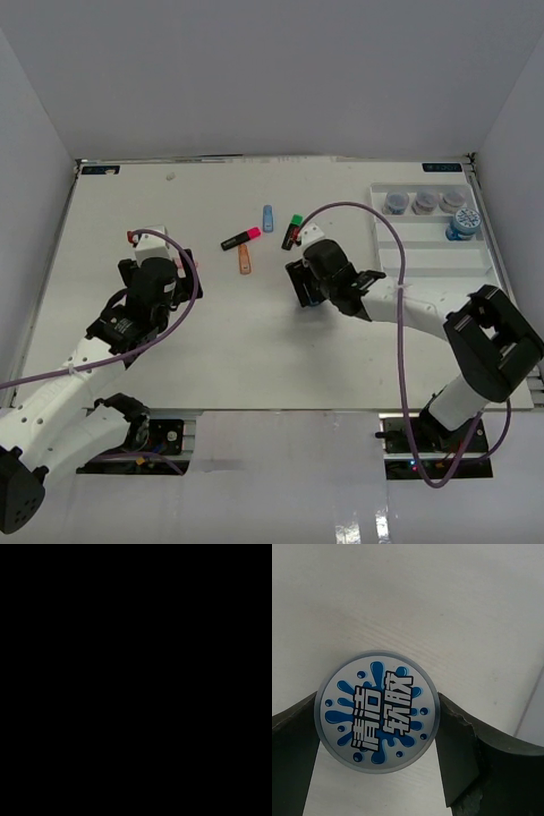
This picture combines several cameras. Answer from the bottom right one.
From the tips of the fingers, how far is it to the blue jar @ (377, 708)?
3.1 centimeters away.
